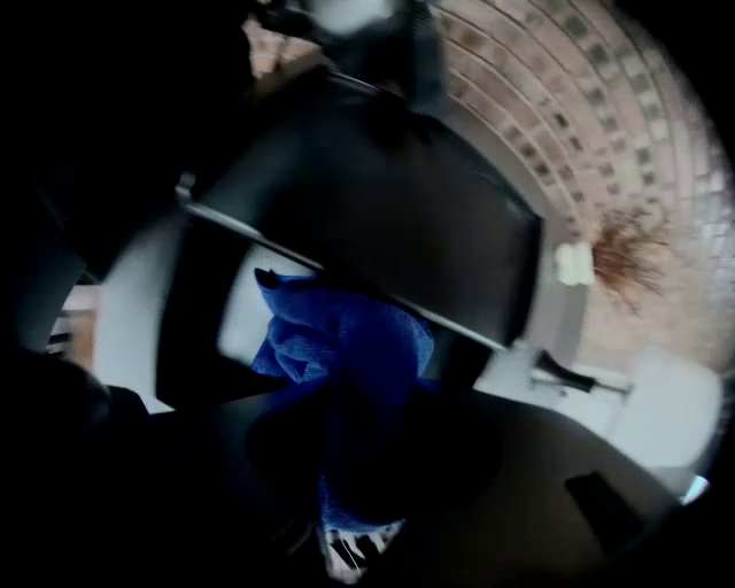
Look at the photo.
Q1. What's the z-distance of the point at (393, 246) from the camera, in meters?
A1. 0.094 m.

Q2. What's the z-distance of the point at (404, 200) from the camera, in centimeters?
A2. 9.6 cm.

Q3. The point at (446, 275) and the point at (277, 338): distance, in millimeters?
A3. 118 mm.

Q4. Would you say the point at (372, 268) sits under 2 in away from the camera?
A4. No.

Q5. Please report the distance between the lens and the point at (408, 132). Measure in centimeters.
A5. 9.5 cm.

